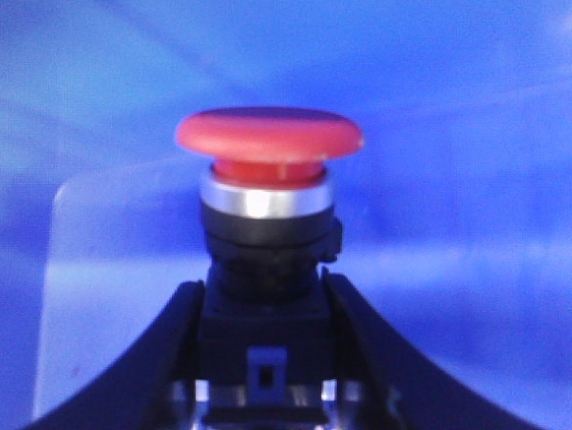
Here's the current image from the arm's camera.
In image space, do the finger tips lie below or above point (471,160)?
below

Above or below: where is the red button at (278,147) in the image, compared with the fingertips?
above

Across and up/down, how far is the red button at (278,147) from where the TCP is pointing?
1 millimeter to the right and 47 millimeters up

